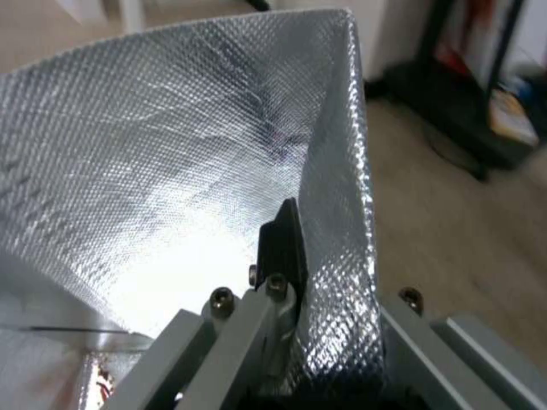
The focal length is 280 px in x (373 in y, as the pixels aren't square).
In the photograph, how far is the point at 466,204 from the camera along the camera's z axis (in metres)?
0.662

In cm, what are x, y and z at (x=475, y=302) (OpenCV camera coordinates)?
(37.2, 13.4, 50.8)

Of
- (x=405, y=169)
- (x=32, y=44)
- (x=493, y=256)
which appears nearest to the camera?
(x=493, y=256)

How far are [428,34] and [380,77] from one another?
15.9 cm

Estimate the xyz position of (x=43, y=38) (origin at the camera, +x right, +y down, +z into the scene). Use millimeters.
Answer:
(-740, -404, 877)

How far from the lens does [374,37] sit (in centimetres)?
81.3

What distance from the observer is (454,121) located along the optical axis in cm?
73.4

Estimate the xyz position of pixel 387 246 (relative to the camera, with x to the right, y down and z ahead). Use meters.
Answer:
(0.229, 0.061, 0.560)

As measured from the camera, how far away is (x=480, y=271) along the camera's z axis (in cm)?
55.0

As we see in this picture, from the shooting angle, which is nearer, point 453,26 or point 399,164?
point 399,164

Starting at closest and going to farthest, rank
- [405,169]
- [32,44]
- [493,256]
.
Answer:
[493,256], [405,169], [32,44]

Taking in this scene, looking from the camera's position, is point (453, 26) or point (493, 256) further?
point (453, 26)

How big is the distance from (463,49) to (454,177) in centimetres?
36.6

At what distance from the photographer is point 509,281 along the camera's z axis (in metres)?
0.545

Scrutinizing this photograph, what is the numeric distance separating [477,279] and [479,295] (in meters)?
0.030

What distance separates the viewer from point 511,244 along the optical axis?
1.978ft

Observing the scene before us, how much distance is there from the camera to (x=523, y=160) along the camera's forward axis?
2.188 feet

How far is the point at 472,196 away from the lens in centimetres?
68.1

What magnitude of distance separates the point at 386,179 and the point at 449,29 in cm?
51.6

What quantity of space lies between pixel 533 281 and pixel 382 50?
59.4 centimetres

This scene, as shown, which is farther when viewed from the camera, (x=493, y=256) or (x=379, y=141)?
(x=379, y=141)

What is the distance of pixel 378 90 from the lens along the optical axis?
91.1 centimetres

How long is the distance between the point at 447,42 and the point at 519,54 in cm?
22.4
